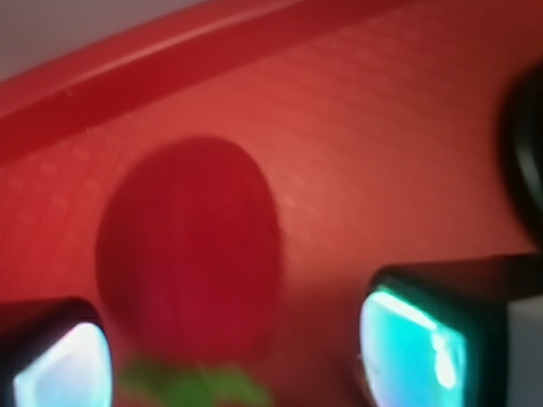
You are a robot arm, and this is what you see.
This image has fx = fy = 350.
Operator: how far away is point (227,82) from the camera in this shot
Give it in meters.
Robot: It's 0.114 meters away.
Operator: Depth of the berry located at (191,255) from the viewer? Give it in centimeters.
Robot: Roughly 10.5 centimeters.
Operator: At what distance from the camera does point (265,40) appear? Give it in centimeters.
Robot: Roughly 11.6 centimeters.
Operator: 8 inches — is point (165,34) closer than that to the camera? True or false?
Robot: True.
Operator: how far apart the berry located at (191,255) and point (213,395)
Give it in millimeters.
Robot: approx 42 millimeters
